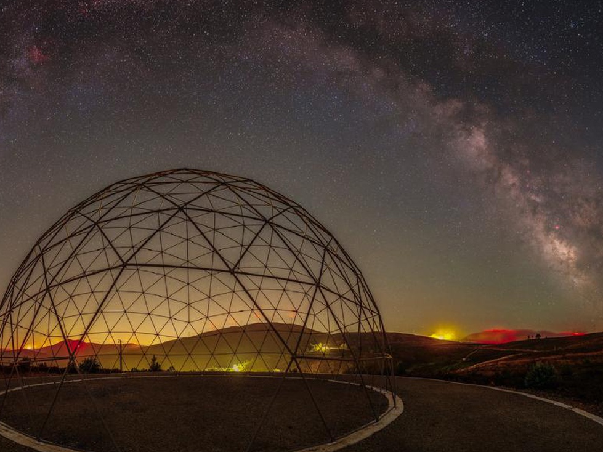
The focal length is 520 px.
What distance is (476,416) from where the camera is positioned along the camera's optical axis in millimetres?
14876

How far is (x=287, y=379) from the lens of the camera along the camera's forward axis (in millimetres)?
21470

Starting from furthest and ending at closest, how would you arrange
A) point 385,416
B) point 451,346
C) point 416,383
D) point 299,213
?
point 451,346
point 416,383
point 299,213
point 385,416

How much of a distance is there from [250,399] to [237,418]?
271 cm

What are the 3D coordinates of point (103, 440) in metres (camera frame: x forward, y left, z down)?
(10.85, 4.35, 4.71)

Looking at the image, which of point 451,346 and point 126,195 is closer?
point 126,195

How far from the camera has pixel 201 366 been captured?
25898 mm

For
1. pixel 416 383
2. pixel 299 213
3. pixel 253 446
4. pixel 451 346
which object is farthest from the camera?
pixel 451 346

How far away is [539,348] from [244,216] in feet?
168

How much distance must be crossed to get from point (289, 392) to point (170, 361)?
11.6m

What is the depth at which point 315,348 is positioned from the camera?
62.8 feet

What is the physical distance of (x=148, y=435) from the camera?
1155 centimetres

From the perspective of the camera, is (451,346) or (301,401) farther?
(451,346)

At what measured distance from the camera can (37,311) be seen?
14731mm

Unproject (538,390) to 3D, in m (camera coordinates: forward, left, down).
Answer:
(19.85, -7.54, 5.49)

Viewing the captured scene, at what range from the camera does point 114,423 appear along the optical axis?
12.5 metres

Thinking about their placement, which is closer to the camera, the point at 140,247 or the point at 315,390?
the point at 140,247

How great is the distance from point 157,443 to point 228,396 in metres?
5.85

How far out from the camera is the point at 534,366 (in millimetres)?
20956

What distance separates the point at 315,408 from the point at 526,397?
6972mm

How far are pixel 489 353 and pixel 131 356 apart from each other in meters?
37.3

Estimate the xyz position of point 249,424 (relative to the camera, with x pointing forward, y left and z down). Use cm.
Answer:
(1289, 141, 485)

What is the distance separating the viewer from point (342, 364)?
2939 centimetres
